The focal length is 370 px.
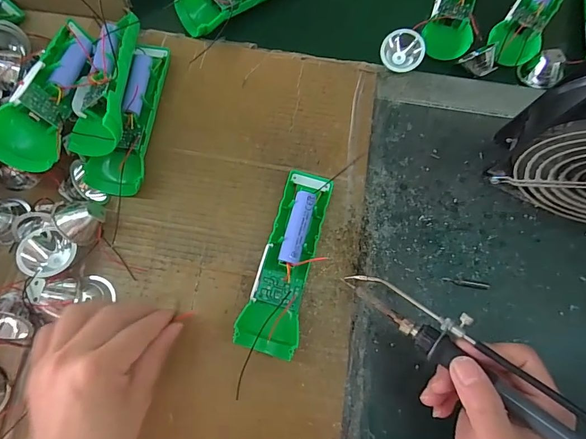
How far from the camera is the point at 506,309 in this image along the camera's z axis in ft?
1.13

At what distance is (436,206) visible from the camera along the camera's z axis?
0.36m

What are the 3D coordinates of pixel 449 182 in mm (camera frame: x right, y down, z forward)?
(151, -37, 368)

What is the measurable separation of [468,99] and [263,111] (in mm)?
209

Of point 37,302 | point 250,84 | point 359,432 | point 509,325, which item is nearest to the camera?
point 37,302

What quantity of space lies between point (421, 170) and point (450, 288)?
0.12 meters

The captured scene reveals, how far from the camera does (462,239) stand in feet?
1.18

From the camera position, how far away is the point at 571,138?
10.62 inches

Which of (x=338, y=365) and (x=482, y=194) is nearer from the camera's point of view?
(x=338, y=365)

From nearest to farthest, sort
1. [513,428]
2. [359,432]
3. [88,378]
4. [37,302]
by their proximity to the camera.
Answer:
[88,378]
[513,428]
[37,302]
[359,432]

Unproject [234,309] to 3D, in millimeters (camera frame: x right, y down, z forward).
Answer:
(-53, 79, 328)

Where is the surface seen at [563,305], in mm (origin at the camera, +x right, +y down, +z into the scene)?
(237, 75, 346)

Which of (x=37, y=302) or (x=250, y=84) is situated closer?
(x=37, y=302)

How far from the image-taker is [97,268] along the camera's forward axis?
32.1 cm

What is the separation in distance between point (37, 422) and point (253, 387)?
156 millimetres

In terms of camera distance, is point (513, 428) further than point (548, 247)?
No

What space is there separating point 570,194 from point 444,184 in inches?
3.75

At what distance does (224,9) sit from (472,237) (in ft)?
1.14

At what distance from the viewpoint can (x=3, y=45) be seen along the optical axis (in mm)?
343

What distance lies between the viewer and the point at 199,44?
1.274ft

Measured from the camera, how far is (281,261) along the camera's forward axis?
31.0cm

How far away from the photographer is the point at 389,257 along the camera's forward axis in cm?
35.1

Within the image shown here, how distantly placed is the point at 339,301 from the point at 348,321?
19mm
